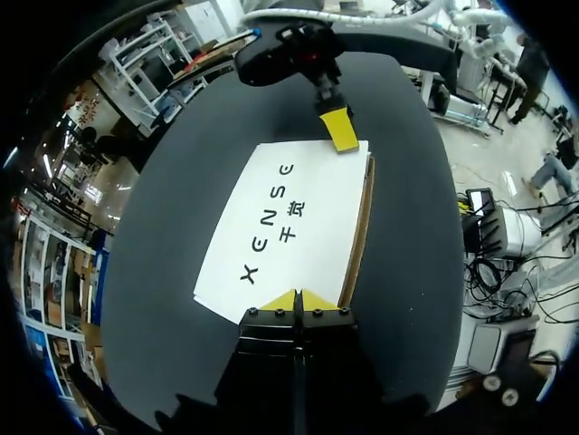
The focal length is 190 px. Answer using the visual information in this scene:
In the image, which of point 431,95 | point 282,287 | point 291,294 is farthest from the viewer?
point 431,95

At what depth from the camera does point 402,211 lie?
0.198m

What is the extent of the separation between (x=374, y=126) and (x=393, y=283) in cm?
23.3

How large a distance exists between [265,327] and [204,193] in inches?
10.71

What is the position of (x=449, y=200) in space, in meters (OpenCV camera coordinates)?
(0.192, -0.030, 0.185)

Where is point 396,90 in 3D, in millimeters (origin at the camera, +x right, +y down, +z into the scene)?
(208, -281, 287)

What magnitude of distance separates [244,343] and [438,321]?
7.59 inches

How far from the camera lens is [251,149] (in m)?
0.297

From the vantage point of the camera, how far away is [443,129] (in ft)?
3.512

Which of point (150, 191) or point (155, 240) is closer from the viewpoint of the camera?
point (155, 240)

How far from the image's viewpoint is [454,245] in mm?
165

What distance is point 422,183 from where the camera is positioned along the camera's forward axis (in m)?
0.203

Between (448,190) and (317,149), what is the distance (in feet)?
0.588

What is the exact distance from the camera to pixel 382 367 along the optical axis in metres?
0.139

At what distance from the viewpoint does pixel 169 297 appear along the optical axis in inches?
8.98

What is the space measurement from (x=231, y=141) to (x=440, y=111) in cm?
164.0

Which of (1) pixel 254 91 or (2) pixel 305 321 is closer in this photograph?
(2) pixel 305 321

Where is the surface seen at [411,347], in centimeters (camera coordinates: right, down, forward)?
(11.6, 12.7, 13.9)

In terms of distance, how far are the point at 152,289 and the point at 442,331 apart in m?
0.416

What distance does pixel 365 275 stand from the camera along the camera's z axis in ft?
0.599

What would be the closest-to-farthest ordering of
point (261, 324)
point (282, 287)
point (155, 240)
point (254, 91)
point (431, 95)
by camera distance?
point (261, 324) → point (282, 287) → point (155, 240) → point (254, 91) → point (431, 95)

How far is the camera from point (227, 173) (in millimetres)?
289

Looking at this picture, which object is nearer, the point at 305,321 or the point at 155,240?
the point at 305,321
